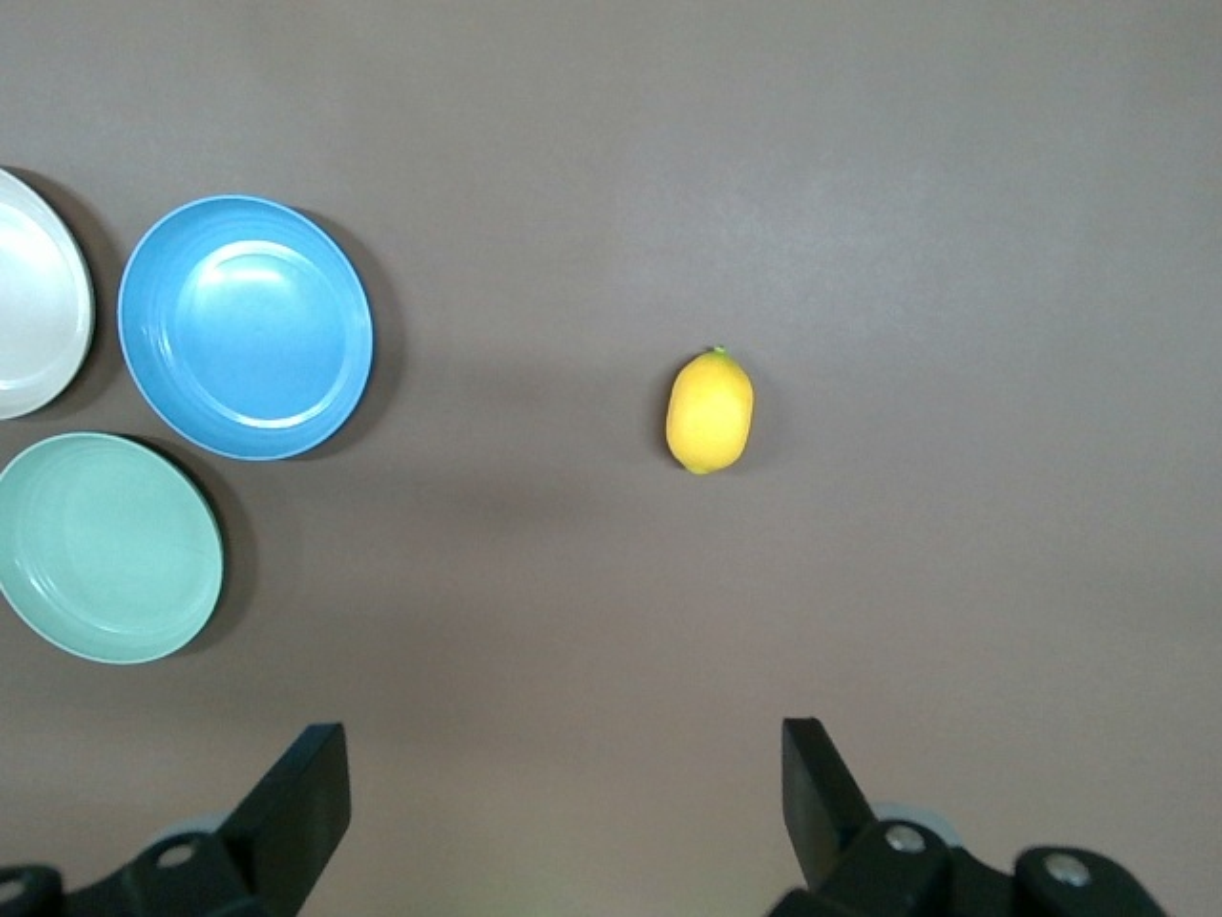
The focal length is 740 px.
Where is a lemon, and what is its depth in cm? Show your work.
Location: (711, 396)
Opposite edges: (700, 471), (720, 349)
Size in the image = sqrt((720 - 700)^2 + (471 - 349)^2) = 124 px
Real size ≈ 8.9 cm
Distance from the camera = focal length * real size / size in the image = 740 * 8.9 / 124 = 53.1 cm
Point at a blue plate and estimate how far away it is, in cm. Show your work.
Location: (243, 306)
Opposite edges: (245, 197), (245, 457)
Size in the image = 457 - 197 = 260 px
Real size ≈ 19.7 cm
Distance from the camera = focal length * real size / size in the image = 740 * 19.7 / 260 = 56.1 cm
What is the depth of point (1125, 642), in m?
0.591
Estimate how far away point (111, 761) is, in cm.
67.7
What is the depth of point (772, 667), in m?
0.615
